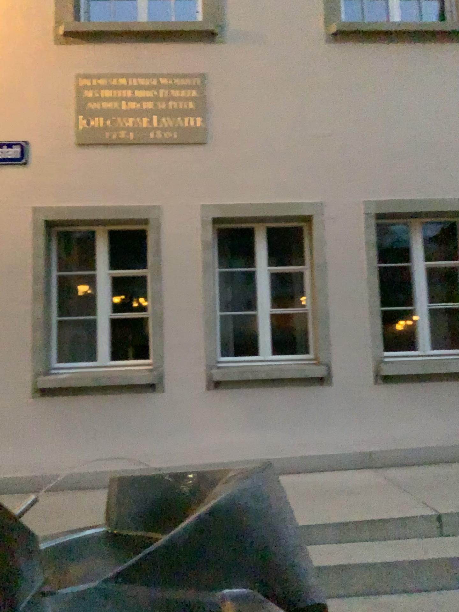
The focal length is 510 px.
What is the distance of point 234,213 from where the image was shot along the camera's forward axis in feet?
14.8

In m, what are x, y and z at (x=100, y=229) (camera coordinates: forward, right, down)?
(4.63, -1.16, -0.63)

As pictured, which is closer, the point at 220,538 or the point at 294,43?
the point at 220,538

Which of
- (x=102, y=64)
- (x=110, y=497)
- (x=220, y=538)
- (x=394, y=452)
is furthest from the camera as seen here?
(x=102, y=64)

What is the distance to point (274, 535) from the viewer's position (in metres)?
1.23

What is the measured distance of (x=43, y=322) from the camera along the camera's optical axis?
4340 mm

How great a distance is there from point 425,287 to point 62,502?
137 inches

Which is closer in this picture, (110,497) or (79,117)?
(110,497)

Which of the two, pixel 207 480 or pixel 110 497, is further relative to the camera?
pixel 110 497

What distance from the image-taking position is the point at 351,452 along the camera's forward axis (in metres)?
4.26

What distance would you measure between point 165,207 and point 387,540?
3.04 m

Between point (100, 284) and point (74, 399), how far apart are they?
102 cm

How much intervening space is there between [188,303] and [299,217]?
129 centimetres

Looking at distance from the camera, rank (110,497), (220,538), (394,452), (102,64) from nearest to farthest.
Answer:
(220,538)
(110,497)
(394,452)
(102,64)

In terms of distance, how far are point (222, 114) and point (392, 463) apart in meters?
3.33

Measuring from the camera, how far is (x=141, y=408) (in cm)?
427

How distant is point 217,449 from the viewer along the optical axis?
425cm

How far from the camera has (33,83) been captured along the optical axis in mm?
4531

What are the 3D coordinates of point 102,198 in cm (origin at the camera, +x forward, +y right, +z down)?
(445, -110, -88)

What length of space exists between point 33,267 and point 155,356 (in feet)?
4.21

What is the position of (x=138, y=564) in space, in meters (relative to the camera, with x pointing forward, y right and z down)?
(1.27, -0.22, 0.66)

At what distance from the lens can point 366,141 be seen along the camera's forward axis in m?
4.61

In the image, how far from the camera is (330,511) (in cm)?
319
